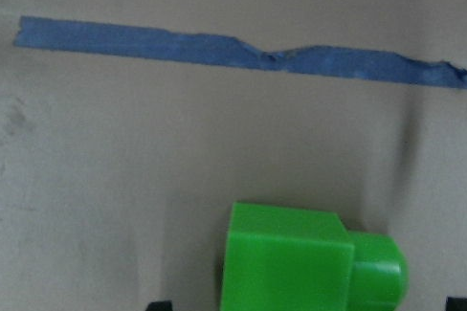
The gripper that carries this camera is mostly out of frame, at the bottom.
The end effector reaches the block seen at (291, 294) with its fingertips after moving 1 centimeter left, 2 centimeters up and 3 centimeters back.
